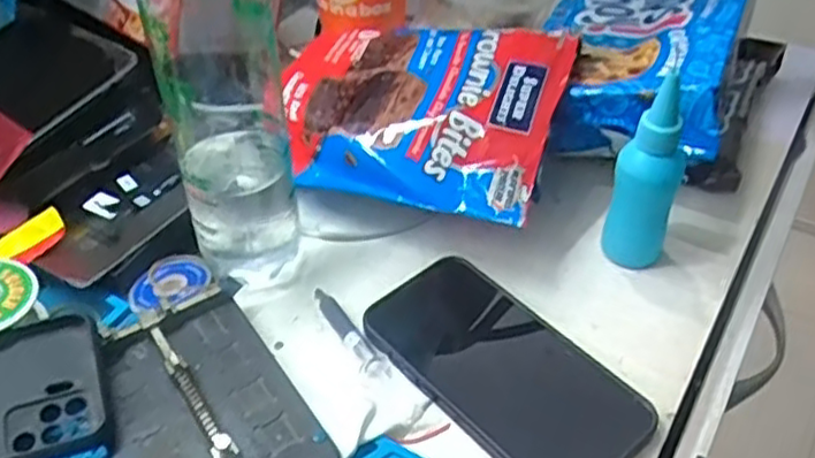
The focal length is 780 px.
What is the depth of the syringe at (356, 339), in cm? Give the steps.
Endpoints: (314, 291), (390, 377)
True size ≈ 6.2 cm
Size in the image = √((390 − 314)² + (377 − 291)²) = 115 px
Distance = focal length × true size / size in the image = 780 × 6.2 / 115 = 42.1 cm
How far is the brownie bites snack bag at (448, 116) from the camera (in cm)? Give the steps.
Endpoints: (282, 88), (566, 88)
True size ≈ 18.3 cm
Size in the image = 566 − 282 = 284 px
Distance = focal length × true size / size in the image = 780 × 18.3 / 284 = 50.3 cm
